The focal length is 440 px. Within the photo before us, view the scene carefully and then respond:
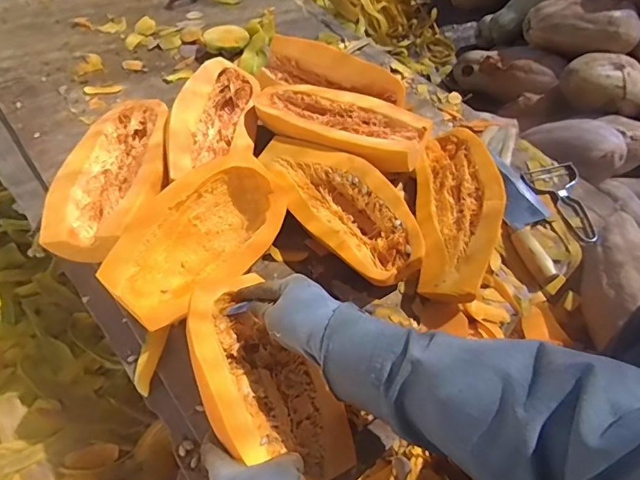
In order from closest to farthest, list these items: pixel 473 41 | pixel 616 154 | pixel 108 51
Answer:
pixel 616 154 < pixel 108 51 < pixel 473 41

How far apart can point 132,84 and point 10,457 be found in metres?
0.617

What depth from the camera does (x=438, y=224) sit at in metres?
0.594

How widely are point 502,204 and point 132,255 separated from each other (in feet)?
1.494

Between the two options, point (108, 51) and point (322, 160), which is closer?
point (322, 160)

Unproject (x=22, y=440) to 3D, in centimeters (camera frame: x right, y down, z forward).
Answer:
(-44.8, 30.3, 67.4)

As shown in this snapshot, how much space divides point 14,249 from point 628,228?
105.2 cm

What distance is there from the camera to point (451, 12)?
138.9 centimetres

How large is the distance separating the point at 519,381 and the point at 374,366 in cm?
11.2

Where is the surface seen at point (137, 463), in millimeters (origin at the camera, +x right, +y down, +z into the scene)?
(-282, 348, 679)

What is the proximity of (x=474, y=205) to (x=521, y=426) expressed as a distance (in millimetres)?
355

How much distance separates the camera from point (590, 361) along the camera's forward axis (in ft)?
0.937

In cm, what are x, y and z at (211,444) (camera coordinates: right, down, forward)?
(-9.8, 18.6, 39.5)

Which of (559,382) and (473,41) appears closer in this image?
(559,382)

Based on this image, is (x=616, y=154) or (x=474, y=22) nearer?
(x=616, y=154)

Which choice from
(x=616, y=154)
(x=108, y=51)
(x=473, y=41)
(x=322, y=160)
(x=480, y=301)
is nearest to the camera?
(x=480, y=301)

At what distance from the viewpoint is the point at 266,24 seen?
87.3 centimetres

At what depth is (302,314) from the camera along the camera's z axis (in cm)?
38.9

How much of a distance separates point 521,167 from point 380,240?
311mm

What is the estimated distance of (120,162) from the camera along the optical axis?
0.641 metres

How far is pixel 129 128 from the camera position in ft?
2.182

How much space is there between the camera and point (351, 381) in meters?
0.369

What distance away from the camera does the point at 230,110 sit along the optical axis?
27.53 inches
